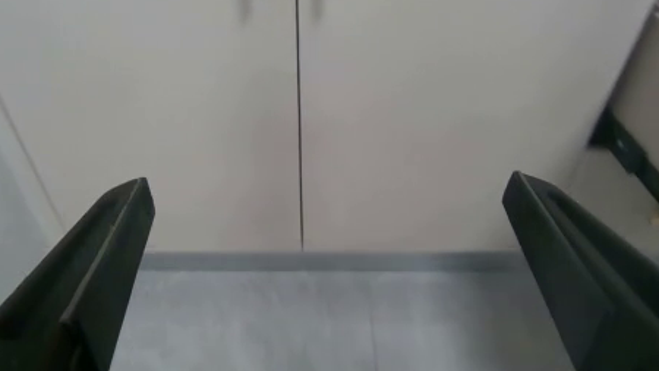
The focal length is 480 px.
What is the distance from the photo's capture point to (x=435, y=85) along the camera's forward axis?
0.623 metres

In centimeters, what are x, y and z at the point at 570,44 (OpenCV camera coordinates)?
(28.7, -16.8, 59.7)

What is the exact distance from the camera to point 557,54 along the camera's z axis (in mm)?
604

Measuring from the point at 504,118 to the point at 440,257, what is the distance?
370 millimetres

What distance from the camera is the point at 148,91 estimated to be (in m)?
0.602

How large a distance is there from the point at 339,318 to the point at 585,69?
21.68 inches

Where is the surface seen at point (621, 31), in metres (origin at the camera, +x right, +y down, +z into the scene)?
(0.341, -0.180, 0.588)

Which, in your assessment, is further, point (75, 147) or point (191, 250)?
point (191, 250)

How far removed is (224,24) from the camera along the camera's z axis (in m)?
0.551

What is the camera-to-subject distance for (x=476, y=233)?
0.823m

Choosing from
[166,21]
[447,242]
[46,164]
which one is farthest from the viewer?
[447,242]

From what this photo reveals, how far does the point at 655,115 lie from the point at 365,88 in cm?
34.7

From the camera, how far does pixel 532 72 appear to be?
24.31 inches

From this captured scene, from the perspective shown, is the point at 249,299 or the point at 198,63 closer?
the point at 198,63

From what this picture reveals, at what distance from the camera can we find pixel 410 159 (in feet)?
2.302

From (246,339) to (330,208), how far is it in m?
0.284

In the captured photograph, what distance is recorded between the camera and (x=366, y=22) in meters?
0.561

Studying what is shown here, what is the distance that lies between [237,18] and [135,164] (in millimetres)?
277

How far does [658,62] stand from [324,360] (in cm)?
62.8

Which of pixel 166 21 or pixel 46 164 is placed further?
pixel 46 164

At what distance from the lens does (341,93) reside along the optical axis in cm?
62.1

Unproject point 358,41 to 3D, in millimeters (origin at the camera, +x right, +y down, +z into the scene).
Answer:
(32, -170, 575)

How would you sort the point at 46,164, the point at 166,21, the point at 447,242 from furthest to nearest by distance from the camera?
the point at 447,242 > the point at 46,164 > the point at 166,21
